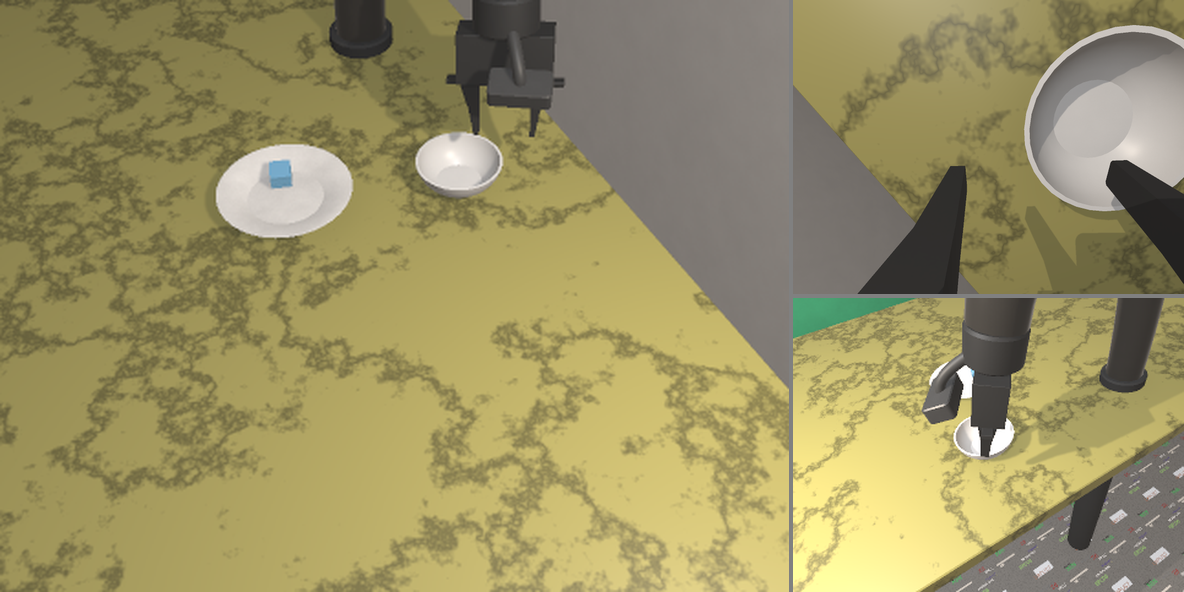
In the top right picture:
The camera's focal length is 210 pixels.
[request] to reach the bowl do the jaws go right? Reply YES or NO.
[reply] YES
[request] Would a 0.1m advance of the TCP along its approach vector fall short of the bowl? Reply YES or NO.
[reply] NO
